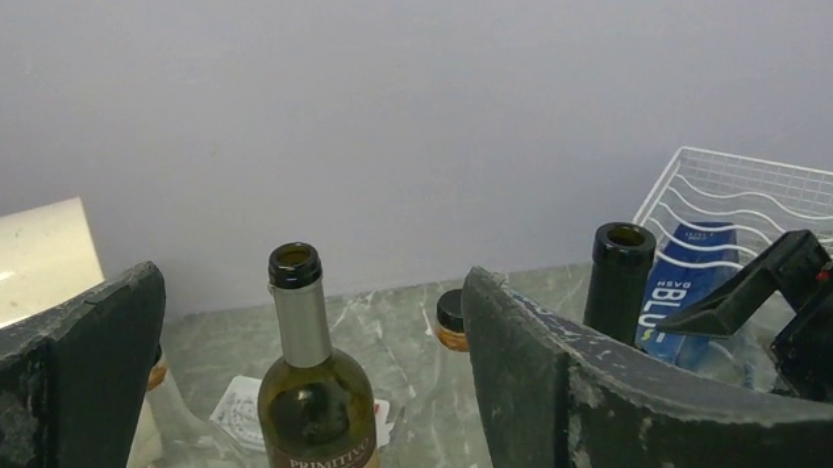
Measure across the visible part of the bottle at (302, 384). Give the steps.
Real size ≈ 6.7 cm
Edge pixels: (259, 389), (366, 378)
Size in the image = √((366 − 259)² + (389 − 378)²) = 108 px
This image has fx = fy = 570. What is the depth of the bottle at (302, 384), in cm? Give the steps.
Distance from the camera = focal length × real size / size in the image = 570 × 6.7 / 108 = 35.4 cm
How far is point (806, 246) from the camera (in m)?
0.397
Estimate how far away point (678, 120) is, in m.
0.667
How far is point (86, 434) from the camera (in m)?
0.102
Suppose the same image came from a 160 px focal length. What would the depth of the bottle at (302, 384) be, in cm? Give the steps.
Distance from the camera = focal length × real size / size in the image = 160 × 6.7 / 108 = 9.9 cm
